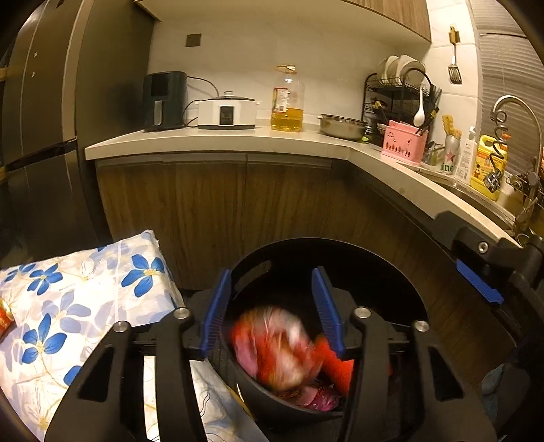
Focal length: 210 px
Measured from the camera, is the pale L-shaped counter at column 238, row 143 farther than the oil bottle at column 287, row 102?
No.
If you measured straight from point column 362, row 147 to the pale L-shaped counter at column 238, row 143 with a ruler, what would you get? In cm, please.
49.6cm.
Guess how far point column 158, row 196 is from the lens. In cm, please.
67.6cm.
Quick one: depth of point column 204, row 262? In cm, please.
83.7cm.
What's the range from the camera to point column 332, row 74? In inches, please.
37.9in.
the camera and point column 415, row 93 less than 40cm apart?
No.
